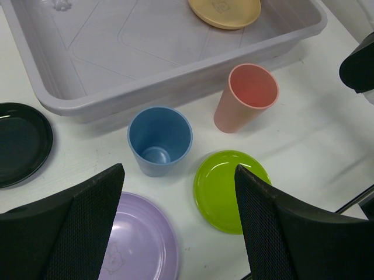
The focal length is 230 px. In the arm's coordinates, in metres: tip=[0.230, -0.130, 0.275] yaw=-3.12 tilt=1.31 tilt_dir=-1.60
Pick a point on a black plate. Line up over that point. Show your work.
Black plate: pixel (20, 143)
Where the gripper would land: (154, 214)
Error right in the image ≈ -0.232 m
Error up in the image ≈ 0.108 m
Image right, in the arm's axes = (cos(yaw), sin(yaw)) = (cos(-3.12), sin(-3.12)) = (-1.000, -0.022)
Image up, in the arm's axes = (-sin(yaw), cos(yaw)) = (0.022, -1.000)
Move = error right * image right + error up * image up = -0.232 * (-1.000, -0.022) + 0.108 * (0.022, -1.000) = (0.234, -0.103) m
Target = tip + move = (0.230, -0.130) + (0.234, -0.103) = (0.464, -0.233) m
Distance to move = sqrt(0.234^2 + (-0.103)^2) = 0.256 m
Lined up already (within 0.02 m)? 0.256 >= 0.02, so no
